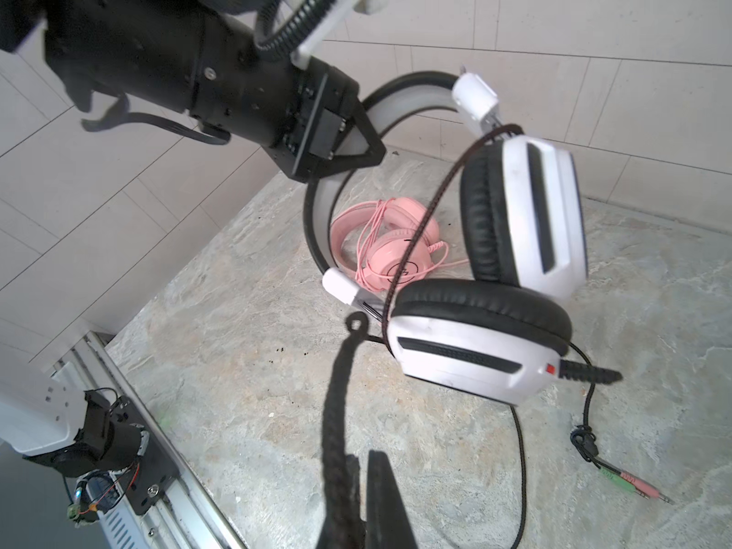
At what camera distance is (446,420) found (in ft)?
1.351

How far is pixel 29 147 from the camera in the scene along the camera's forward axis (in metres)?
0.516

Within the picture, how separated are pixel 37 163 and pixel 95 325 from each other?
1.034 ft

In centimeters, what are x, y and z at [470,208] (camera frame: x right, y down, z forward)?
(4.8, -2.8, 14.5)

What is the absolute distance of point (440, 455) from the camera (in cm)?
39.0

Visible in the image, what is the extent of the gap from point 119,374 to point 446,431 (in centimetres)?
61.2

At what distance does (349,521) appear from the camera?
64mm

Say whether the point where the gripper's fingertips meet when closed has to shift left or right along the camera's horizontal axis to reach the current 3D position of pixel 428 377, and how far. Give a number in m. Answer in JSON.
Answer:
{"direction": "right", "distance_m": 0.033}

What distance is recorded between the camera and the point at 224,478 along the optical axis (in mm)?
438

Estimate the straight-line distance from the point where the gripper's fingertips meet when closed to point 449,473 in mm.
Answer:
356

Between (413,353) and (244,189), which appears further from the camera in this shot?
(244,189)

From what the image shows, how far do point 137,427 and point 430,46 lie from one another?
0.791 meters

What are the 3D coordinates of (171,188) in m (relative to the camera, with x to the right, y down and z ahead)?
(-0.434, -0.177, 0.701)

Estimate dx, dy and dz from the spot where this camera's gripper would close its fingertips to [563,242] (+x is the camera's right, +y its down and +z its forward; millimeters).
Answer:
(87, -69, 44)

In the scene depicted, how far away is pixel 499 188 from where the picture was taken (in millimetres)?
137

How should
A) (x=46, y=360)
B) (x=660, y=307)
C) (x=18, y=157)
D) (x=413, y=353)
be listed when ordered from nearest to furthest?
(x=413, y=353) → (x=660, y=307) → (x=18, y=157) → (x=46, y=360)

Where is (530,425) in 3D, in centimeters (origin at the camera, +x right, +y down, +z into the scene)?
(21.2, 18.3, 38.7)

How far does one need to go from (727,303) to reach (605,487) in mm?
293

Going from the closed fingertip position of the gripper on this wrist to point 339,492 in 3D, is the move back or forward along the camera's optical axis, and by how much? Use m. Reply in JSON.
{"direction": "back", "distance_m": 0.018}

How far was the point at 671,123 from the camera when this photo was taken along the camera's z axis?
442 mm

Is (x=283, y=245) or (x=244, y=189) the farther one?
(x=244, y=189)

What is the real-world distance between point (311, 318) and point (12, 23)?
1.510ft

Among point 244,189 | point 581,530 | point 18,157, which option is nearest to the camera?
point 581,530

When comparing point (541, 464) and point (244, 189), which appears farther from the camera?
point (244, 189)

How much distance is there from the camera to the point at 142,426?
1.645ft

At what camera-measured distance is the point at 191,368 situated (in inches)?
21.90

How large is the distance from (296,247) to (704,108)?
0.650 metres
